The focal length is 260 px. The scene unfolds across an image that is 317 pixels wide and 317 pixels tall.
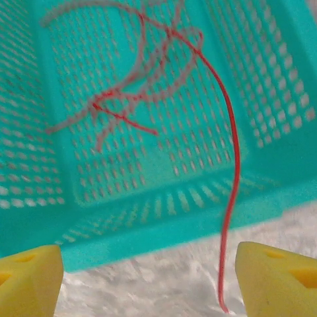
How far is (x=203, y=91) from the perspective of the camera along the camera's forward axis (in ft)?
0.915

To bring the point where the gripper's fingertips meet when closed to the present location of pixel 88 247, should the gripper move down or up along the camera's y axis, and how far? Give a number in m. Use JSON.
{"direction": "down", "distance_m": 0.020}

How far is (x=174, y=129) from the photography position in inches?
10.79

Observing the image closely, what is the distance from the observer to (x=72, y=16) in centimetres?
31.0

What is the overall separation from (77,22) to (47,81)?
84 millimetres

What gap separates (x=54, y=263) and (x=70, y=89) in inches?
9.62

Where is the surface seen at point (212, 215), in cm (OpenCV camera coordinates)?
(3.2, 3.5, 15.8)

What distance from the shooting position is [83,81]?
293 millimetres

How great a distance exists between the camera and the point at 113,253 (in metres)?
0.159

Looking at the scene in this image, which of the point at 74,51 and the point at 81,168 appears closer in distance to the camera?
the point at 81,168

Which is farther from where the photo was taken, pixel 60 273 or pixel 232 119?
pixel 232 119

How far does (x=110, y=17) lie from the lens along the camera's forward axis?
30.6 cm

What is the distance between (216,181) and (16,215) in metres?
0.174

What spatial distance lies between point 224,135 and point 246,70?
65 mm

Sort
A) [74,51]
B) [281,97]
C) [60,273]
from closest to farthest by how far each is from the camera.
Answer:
[60,273]
[281,97]
[74,51]

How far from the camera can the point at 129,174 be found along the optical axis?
270mm

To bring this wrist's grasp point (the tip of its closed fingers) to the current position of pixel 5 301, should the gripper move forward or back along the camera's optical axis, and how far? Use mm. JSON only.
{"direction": "back", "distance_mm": 35}

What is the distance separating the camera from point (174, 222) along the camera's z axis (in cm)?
15.9

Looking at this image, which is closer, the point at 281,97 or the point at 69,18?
the point at 281,97

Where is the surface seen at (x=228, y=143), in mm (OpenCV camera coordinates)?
(71, -15, 266)

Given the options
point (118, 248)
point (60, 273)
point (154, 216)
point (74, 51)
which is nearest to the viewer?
point (60, 273)

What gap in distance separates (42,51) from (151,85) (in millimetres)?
141

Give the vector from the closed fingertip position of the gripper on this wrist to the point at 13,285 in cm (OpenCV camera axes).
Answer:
(-3.3, -0.3, -3.0)

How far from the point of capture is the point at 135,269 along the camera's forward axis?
25.5 centimetres

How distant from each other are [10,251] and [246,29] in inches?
10.17

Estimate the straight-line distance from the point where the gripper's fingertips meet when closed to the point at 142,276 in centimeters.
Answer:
18.1

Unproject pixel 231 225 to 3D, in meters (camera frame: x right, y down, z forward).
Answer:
(0.044, 0.040, 0.157)
